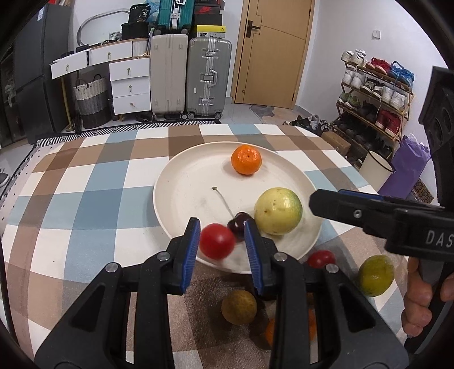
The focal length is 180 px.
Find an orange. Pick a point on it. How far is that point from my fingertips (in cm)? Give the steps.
Where the fingertips would meet: at (222, 223), depth ≈ 13.1 cm
Orange: at (246, 158), depth ≈ 25.3 cm
Forward = object depth - fingertip depth = 25.3 - 13.1 = 12.2 cm
Right of the fingertips ≈ 3.6 cm
Down from the fingertips ≈ -6.4 cm
Distance = √(forward² + right² + down²) = √(12.2² + 3.6² + (-6.4)²) = 14.2 cm
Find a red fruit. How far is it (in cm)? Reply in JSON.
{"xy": [216, 242], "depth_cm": 14.6}
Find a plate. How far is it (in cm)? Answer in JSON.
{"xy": [183, 192], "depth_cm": 23.2}
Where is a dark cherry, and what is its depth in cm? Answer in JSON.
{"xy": [235, 224], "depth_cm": 17.8}
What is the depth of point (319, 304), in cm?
5.2
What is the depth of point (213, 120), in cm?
167.7
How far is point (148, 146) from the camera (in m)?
0.320
